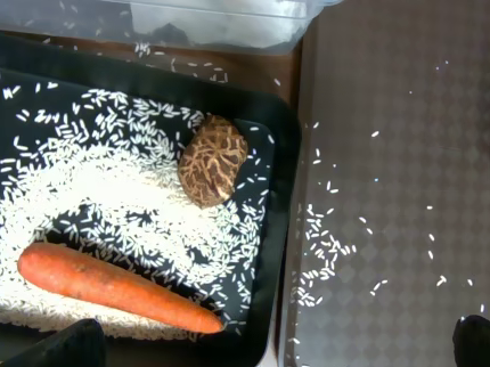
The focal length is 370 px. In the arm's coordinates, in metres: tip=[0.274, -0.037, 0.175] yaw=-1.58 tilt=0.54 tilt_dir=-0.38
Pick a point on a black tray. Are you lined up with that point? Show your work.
Black tray: at (223, 355)
Going straight down, the gripper lands at: (226, 262)
Offset right in the image ≈ -0.001 m
Offset up in the image ≈ -0.065 m
Image right, in the arm's axes = (cos(yaw), sin(yaw)) = (cos(-1.58), sin(-1.58)) = (-0.009, -1.000)
Image up, in the arm's axes = (-sin(yaw), cos(yaw)) = (1.000, -0.009)
Move = offset right × image right + offset up × image up = -0.001 × (-0.009, -1.000) + (-0.065) × (1.000, -0.009) = (-0.065, 0.002) m
Target = tip + move = (0.274, -0.037) + (-0.065, 0.002) = (0.209, -0.035) m
Distance to move = √((-0.065)² + 0.002²) = 0.065 m
Lined up (within 0.02 m)? 0.065 ≥ 0.02, so no
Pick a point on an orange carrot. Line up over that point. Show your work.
Orange carrot: at (56, 268)
Going straight down, the gripper lands at: (226, 262)
Offset right in the image ≈ -0.107 m
Offset up in the image ≈ 0.000 m
Image right, in the arm's axes = (cos(yaw), sin(yaw)) = (cos(-1.58), sin(-1.58)) = (-0.009, -1.000)
Image up, in the arm's axes = (-sin(yaw), cos(yaw)) = (1.000, -0.009)
Move = offset right × image right + offset up × image up = -0.107 × (-0.009, -1.000) + 0.000 × (1.000, -0.009) = (0.001, 0.107) m
Target = tip + move = (0.274, -0.037) + (0.001, 0.107) = (0.275, 0.070) m
Distance to move = √(0.001² + 0.107²) = 0.107 m
Already lined up (within 0.02 m)? 0.107 ≥ 0.02, so no
